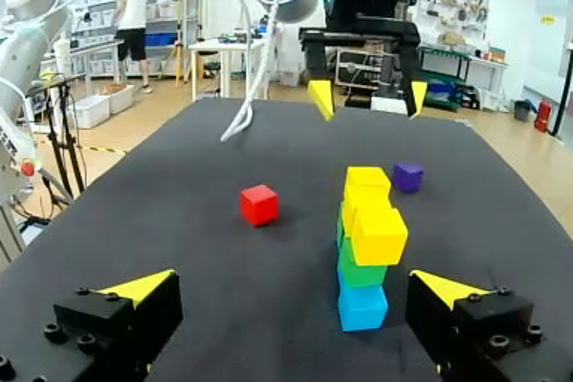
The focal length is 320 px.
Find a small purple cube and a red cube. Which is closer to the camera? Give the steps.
Small purple cube: at (406, 176), depth: about 40.6 cm
Red cube: at (257, 202), depth: about 32.1 cm
Depths: 32.1 < 40.6
Answer: red cube
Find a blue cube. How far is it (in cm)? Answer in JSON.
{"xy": [363, 306], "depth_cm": 21.1}
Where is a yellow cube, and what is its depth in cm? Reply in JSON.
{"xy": [379, 232], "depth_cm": 19.6}
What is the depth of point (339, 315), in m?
0.233
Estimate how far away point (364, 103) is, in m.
3.278
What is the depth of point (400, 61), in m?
0.327
